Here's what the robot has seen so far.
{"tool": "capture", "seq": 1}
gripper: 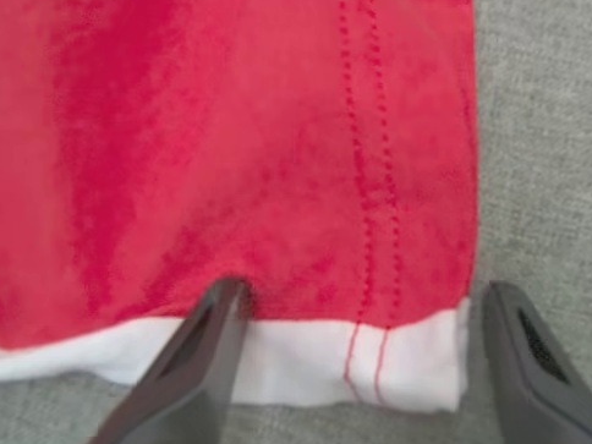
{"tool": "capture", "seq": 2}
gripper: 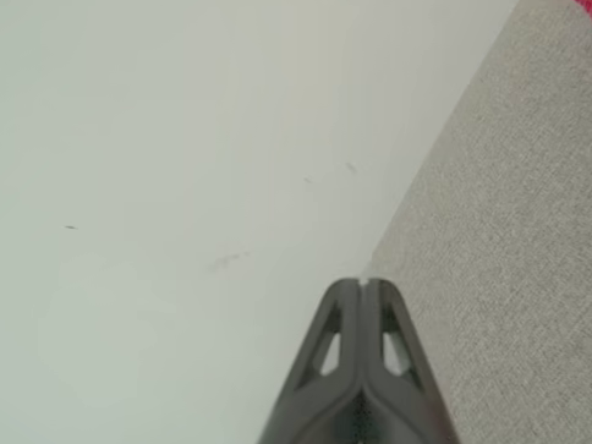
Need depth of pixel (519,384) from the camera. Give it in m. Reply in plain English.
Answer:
Pixel (519,384) has a depth from the camera of 0.230 metres.
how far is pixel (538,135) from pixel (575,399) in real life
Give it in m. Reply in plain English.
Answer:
The distance of pixel (575,399) from pixel (538,135) is about 0.135 metres.
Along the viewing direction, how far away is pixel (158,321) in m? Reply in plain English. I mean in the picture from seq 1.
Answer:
The depth at pixel (158,321) is 0.104 metres.
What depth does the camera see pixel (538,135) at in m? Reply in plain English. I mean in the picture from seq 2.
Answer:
Pixel (538,135) is at a depth of 0.281 metres.
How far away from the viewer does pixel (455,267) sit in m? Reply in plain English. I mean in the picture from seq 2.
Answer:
The z-distance from the camera to pixel (455,267) is 0.313 metres.
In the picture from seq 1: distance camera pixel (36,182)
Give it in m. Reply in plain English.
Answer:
Along the camera's viewing axis, pixel (36,182) is 0.112 metres out.
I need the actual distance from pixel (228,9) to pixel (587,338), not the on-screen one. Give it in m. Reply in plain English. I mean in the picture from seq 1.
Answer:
The 3D distance between pixel (228,9) and pixel (587,338) comes to 0.086 metres.
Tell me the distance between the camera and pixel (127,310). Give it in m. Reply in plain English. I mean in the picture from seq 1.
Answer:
The depth at pixel (127,310) is 0.106 metres.
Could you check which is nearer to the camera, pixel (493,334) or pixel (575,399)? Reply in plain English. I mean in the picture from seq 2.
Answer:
Comparing pixel (493,334) with pixel (575,399), the nearer to the camera is pixel (575,399).
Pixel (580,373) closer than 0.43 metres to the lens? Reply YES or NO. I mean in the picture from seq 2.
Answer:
YES
